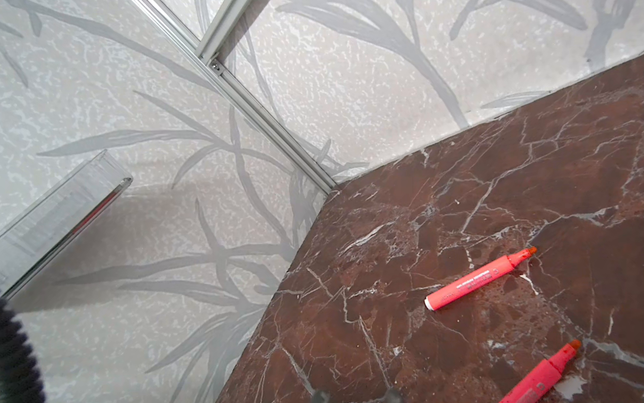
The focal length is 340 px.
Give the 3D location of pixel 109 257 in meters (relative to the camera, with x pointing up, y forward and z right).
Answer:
(-0.090, 0.623, -0.358)

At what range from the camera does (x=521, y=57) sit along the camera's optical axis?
1.564 ft

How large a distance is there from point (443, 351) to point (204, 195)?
1.837 ft

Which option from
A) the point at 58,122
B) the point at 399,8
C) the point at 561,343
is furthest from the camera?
the point at 58,122

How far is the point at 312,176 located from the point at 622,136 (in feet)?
2.089

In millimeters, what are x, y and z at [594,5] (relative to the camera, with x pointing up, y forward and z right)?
(223, 397, 334)

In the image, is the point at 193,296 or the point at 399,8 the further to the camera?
the point at 193,296

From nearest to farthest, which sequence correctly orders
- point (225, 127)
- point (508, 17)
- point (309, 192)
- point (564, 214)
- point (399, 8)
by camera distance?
point (564, 214) < point (508, 17) < point (399, 8) < point (225, 127) < point (309, 192)

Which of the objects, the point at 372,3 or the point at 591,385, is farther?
the point at 372,3

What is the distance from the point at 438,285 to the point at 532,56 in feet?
1.107

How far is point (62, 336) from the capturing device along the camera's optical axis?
0.569 meters

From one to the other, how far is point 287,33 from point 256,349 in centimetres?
53.4

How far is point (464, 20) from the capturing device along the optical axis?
19.06 inches

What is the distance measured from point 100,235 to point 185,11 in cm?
43.2

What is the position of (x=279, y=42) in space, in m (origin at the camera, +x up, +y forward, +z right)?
(0.281, 0.670, -0.076)

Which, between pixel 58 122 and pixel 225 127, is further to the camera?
pixel 225 127

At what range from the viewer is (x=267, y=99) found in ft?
2.610

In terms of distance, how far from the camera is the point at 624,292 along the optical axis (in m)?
0.240

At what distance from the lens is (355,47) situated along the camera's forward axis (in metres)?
0.599

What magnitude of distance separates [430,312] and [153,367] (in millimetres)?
509

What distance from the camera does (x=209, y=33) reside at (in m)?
0.691

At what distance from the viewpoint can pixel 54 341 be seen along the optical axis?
1.850 ft

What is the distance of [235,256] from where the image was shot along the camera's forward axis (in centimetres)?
74.3
